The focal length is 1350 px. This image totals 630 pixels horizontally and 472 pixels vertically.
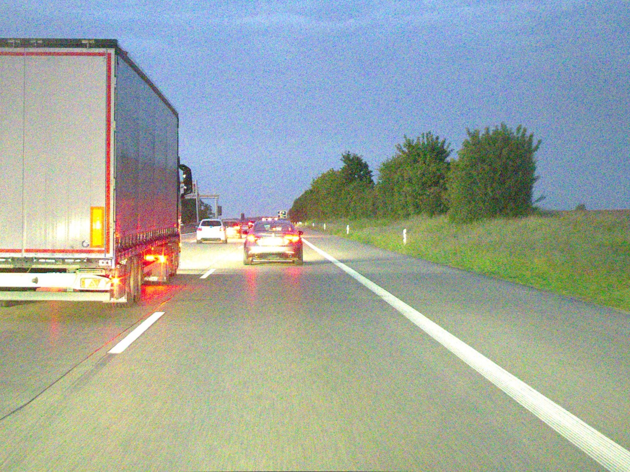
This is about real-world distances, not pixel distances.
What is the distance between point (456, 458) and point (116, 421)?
9.12 feet

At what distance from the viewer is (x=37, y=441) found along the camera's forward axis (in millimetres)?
9049

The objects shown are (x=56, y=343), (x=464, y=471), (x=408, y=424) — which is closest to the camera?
(x=464, y=471)

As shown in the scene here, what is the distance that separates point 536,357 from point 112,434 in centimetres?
648

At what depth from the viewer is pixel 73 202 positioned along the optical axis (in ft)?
57.1

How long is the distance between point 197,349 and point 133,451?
6.75 meters

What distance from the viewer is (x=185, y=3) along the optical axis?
57.1 ft

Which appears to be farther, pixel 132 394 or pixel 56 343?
pixel 56 343

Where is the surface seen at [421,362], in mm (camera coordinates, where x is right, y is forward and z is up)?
(1124, 14195, -1314)

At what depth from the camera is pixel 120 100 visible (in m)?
17.5

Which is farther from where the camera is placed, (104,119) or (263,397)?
(104,119)

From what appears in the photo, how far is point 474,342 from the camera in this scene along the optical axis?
1626 cm

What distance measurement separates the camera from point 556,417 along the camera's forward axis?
1027 centimetres

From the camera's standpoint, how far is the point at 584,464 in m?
8.31

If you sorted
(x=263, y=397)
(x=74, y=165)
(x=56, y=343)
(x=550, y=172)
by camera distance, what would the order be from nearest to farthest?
(x=263, y=397), (x=56, y=343), (x=74, y=165), (x=550, y=172)

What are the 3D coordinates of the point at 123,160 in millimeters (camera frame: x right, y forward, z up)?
(-2619, 18452, 1029)

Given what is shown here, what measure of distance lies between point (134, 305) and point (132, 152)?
2.54 meters

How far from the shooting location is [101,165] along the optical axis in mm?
17230

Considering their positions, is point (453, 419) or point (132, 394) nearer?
point (453, 419)

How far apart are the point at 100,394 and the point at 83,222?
20.6 ft

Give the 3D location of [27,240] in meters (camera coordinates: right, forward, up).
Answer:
(-3.73, 17.41, -0.06)

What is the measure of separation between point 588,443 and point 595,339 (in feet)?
26.1

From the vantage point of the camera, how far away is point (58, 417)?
400 inches
